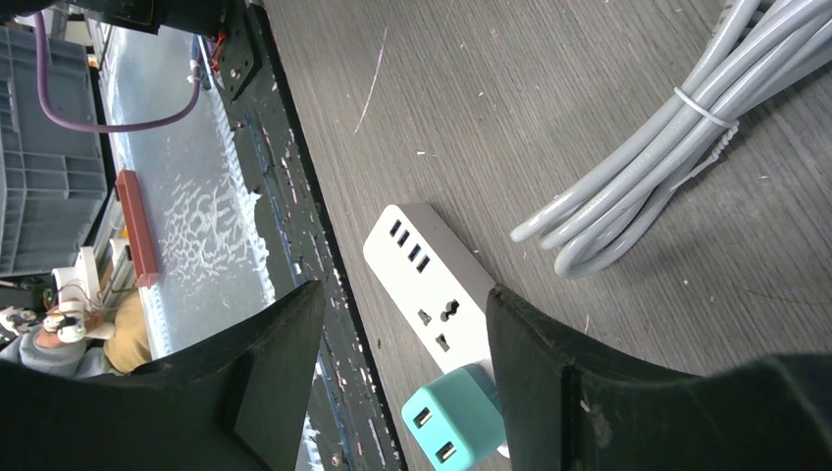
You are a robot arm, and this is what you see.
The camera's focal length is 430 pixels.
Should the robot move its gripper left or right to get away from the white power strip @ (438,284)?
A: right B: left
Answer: B
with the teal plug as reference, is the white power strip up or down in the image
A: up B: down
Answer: A
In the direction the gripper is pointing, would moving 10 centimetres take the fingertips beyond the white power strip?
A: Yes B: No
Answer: A
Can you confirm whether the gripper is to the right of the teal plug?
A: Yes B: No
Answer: B
